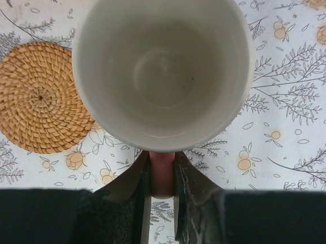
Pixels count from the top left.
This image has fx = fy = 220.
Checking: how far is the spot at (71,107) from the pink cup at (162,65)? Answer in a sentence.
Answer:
The real-world distance between the spot at (71,107) and the pink cup at (162,65) is approximately 116mm.
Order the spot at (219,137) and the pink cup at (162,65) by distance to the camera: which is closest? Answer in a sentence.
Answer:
Out of the spot at (219,137) and the pink cup at (162,65), closest to the camera is the pink cup at (162,65).
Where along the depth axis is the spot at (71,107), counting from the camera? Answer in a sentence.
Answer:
In camera coordinates, the spot at (71,107) has a depth of 213mm.
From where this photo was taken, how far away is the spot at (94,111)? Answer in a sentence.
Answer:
The image puts the spot at (94,111) at a depth of 99mm.
